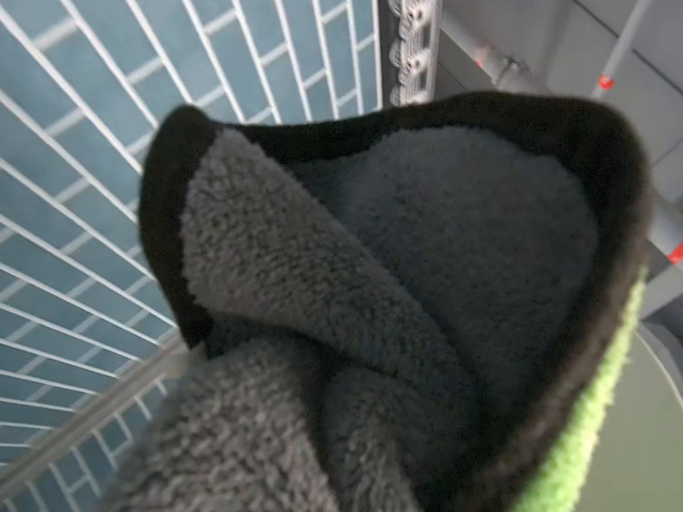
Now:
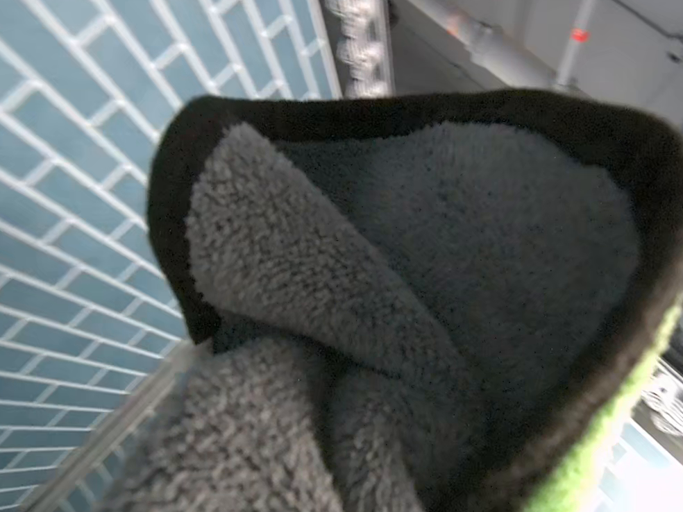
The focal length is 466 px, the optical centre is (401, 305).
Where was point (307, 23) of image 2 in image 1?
[366, 16]
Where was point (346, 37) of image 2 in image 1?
[399, 38]
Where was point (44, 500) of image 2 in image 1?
[10, 480]
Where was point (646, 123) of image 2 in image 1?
on the gripper
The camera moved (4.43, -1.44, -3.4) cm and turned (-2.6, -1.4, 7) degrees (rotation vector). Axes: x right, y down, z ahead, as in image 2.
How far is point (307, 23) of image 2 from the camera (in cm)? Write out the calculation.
In image 1: (366, 16)
Lens distortion: small, but non-square pixels can throw off triangulation
Estimated depth ≈ 58.9 cm
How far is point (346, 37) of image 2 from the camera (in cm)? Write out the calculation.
In image 1: (399, 38)
Lens distortion: small, but non-square pixels can throw off triangulation
Estimated depth ≈ 63.9 cm
